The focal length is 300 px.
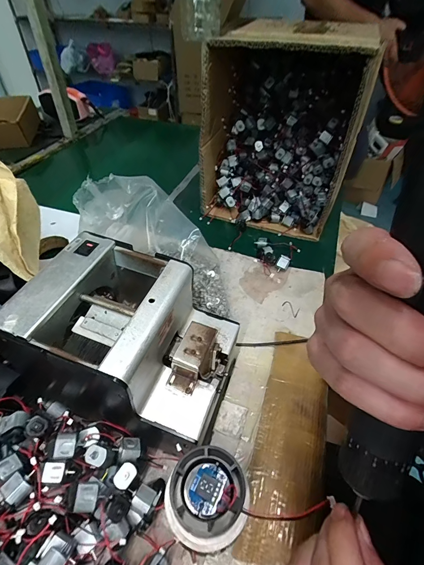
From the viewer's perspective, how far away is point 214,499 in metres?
0.21

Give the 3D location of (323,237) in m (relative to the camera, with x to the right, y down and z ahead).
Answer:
(0.201, -0.080, 0.542)

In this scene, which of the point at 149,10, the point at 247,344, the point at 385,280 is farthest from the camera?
the point at 149,10

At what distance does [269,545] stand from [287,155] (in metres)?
0.54

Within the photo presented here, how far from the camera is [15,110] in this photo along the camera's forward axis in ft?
2.89

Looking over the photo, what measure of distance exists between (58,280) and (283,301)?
0.30 meters

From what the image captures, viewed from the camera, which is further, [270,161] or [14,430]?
[270,161]

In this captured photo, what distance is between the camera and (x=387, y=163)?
66.95 inches

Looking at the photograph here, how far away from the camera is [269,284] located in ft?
1.53

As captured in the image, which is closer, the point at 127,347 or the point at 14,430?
the point at 127,347

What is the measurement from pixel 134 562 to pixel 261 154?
60.0cm

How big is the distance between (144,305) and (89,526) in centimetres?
18.1

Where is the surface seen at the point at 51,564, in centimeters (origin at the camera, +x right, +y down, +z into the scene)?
(-10.6, 18.8, 19.9)

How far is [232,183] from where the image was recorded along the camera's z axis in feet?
1.89

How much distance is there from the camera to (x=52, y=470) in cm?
24.5

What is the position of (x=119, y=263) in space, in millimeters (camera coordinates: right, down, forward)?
(-95, -20, 311)

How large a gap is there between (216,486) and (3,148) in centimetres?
97.4

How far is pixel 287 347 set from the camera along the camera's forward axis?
38.5 cm

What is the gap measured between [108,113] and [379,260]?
1133 millimetres

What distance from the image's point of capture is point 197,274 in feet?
1.24

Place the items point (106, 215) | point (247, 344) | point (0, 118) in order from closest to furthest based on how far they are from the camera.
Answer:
1. point (106, 215)
2. point (247, 344)
3. point (0, 118)

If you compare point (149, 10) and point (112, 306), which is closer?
point (112, 306)

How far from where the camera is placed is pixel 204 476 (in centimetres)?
22.2
